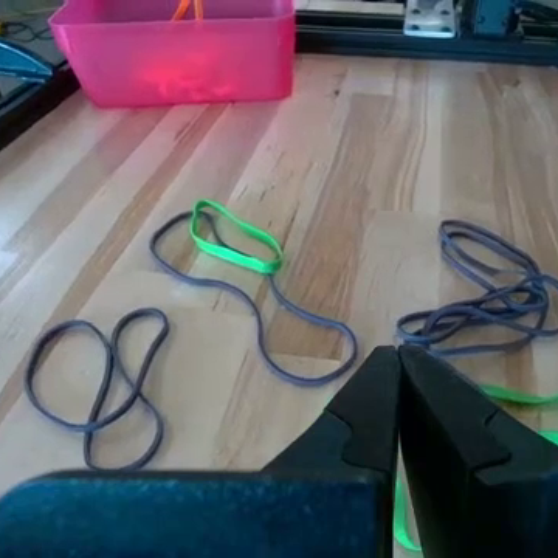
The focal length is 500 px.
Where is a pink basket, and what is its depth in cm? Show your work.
Pixel: (151, 61)
Edge pixels: (64, 53), (293, 53)
Span in pixels = 293 - 64 = 229 px
Actual span: about 17.2 cm
Depth = focal length * actual span / span in pixels = 500 * 17.2 / 229 = 37.6 cm
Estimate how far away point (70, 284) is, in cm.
26.3
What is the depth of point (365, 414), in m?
0.07
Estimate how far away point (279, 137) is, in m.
0.38
